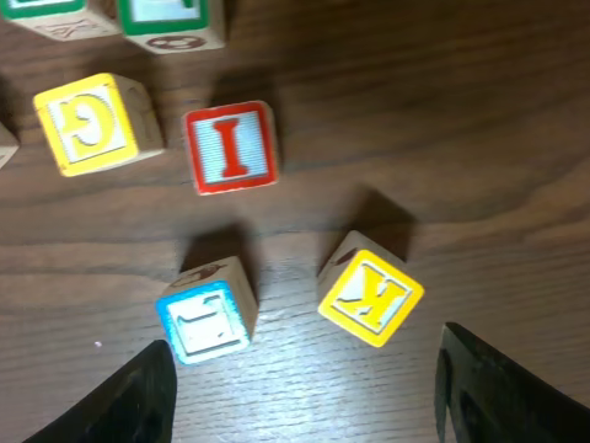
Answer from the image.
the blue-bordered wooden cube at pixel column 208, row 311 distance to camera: 15.4 centimetres.
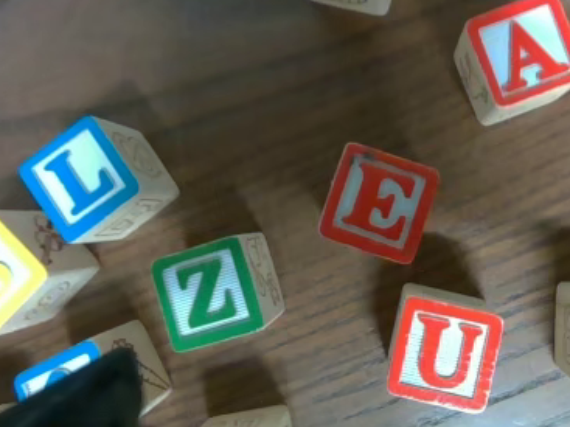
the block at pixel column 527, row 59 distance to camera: 14.0 centimetres.
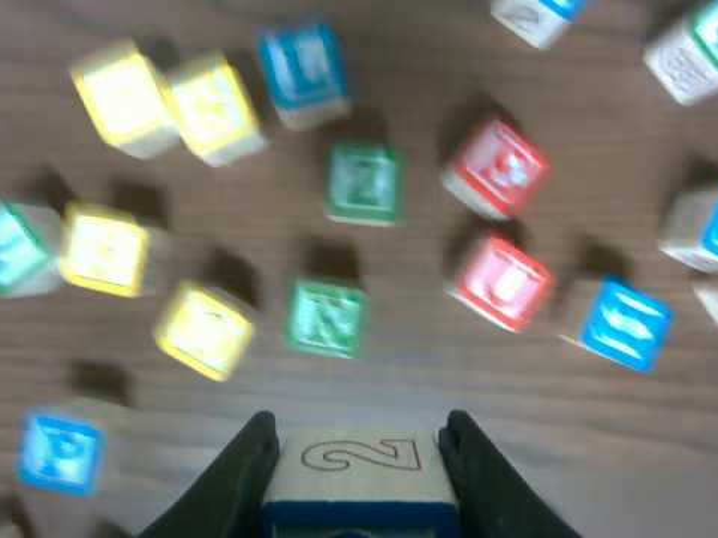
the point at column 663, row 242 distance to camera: 23.8 centimetres.
